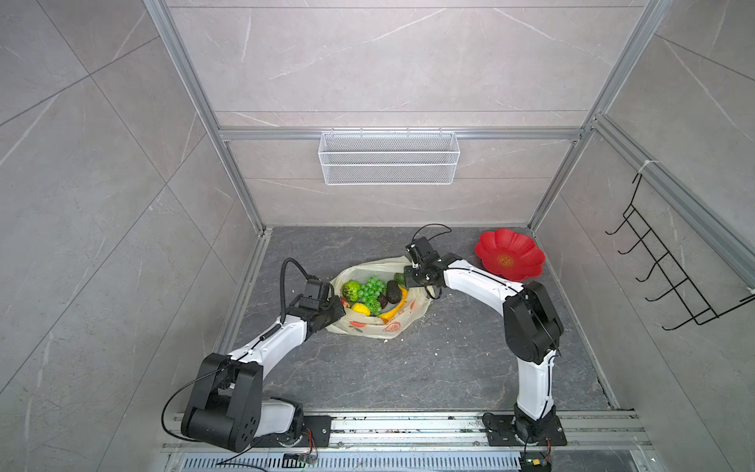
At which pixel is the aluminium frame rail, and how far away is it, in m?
(159, 9), 0.684 m
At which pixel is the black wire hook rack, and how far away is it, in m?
(702, 312), 0.589 m
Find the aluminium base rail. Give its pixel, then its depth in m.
(321, 442), 0.729 m
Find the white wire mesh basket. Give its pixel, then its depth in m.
(341, 163), 0.955 m
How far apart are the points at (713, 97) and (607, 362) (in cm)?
72.0
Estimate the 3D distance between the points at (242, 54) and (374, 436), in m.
1.076
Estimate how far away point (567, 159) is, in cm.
100.7
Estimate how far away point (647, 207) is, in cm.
75.2
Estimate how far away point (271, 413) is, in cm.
55.9
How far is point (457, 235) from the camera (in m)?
1.205
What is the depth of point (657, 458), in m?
0.719
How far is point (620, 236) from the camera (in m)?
0.840
